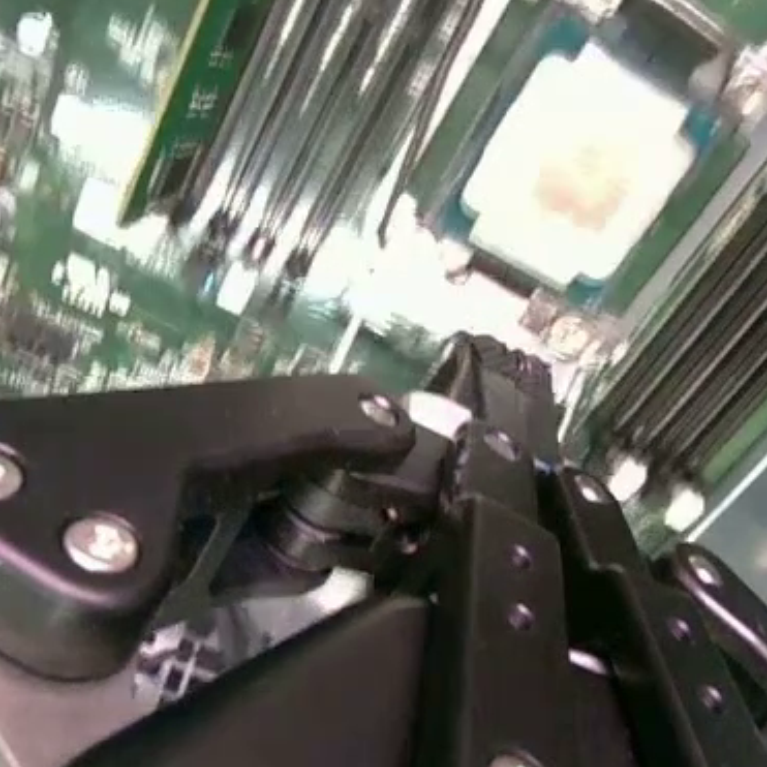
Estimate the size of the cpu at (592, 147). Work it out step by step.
Actual size ≈ 4.9 cm
Edges: (519, 261), (638, 77)
Apparent size = √((638 - 519)² + (261 - 77)²) = 219 px
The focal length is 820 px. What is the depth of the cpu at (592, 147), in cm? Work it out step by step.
Distance = focal length × actual size / apparent size = 820 × 4.9 / 219 = 18.3 cm
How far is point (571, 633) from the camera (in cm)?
10.6
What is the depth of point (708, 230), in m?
0.203
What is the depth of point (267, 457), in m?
0.094
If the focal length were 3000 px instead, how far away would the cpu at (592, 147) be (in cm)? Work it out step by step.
Distance = focal length × actual size / apparent size = 3000 × 4.9 / 219 = 67.1 cm
